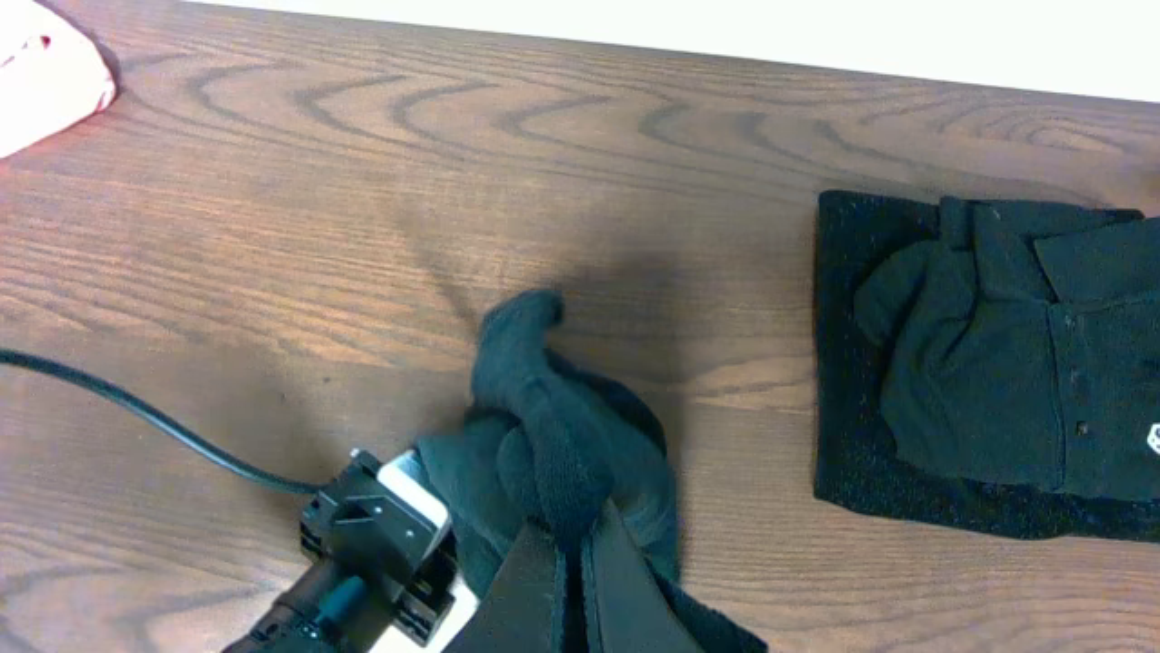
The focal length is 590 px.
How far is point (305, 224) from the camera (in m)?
0.531
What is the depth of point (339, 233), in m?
0.529
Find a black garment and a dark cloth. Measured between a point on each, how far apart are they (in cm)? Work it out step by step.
Black garment: pixel (1017, 302), depth: about 41.9 cm
Dark cloth: pixel (872, 225), depth: about 47.9 cm
Difference in the image plane: about 9.9 cm
Depth difference = 47.9 - 41.9 = 6.0 cm
Straight-line distance = sqrt(difference in the image plane^2 + depth difference^2) = sqrt(9.9^2 + 6.0^2) = 11.6 cm
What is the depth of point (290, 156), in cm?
54.9
